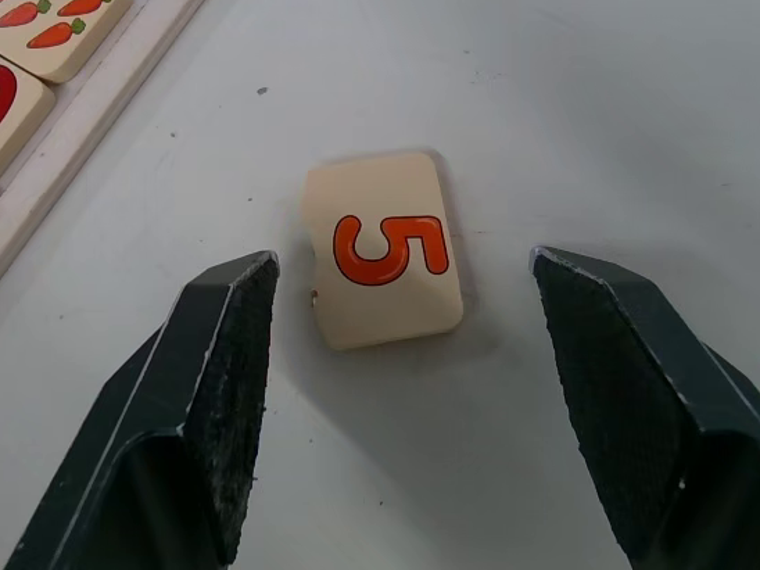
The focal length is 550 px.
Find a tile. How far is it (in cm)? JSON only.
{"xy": [387, 286], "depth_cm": 10.7}
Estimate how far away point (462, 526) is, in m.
0.09
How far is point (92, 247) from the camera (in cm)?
11.8
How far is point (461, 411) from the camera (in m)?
0.10
